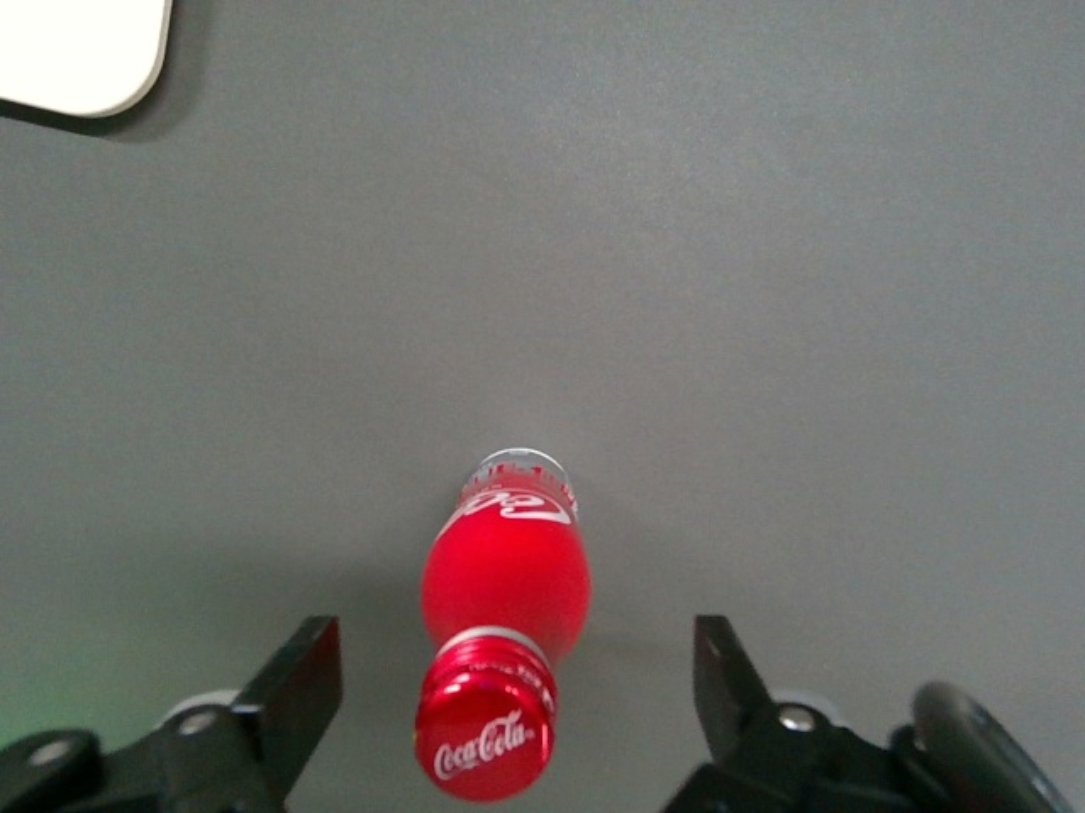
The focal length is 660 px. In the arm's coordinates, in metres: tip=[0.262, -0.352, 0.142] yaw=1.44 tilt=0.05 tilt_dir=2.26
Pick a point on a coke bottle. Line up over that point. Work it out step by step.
Coke bottle: at (504, 607)
Spot straight below the gripper: (509, 631)
Offset right in the image ≈ -0.001 m
Offset up in the image ≈ 0.007 m
Image right, in the arm's axes = (cos(yaw), sin(yaw)) = (cos(1.44), sin(1.44)) = (0.130, 0.991)
Image up, in the arm's axes = (-sin(yaw), cos(yaw)) = (-0.991, 0.130)
Move = offset right × image right + offset up × image up = -0.001 × (0.130, 0.991) + 0.007 × (-0.991, 0.130) = (-0.007, 0.000) m
Target = tip + move = (0.262, -0.352) + (-0.007, 0.000) = (0.255, -0.352) m
Length of the move = √((-0.007)² + 0.000²) = 0.007 m
Lined up before moving (within 0.02 m)? 0.007 < 0.02, so yes
